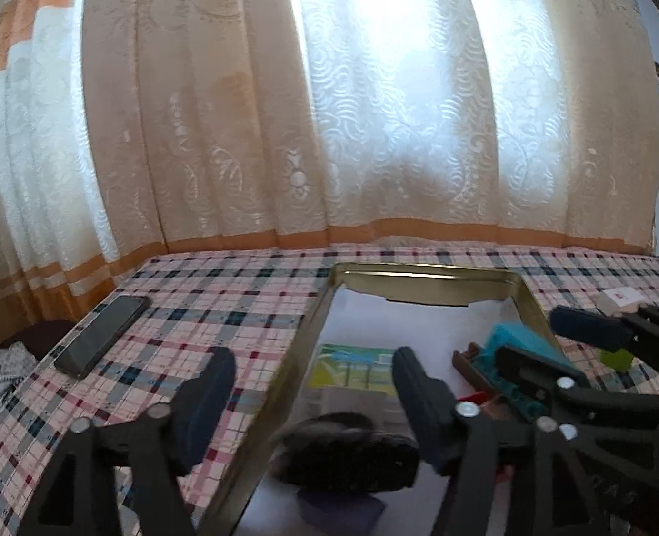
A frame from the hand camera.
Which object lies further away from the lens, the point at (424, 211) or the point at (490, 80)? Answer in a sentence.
Of the point at (424, 211) and the point at (490, 80), the one with the larger depth is the point at (424, 211).
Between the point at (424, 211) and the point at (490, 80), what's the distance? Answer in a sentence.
Taking depth into account, the point at (424, 211) and the point at (490, 80) are 23.6 cm apart.
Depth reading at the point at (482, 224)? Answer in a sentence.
The distance from the camera to the point at (482, 224) is 42.5 cm.
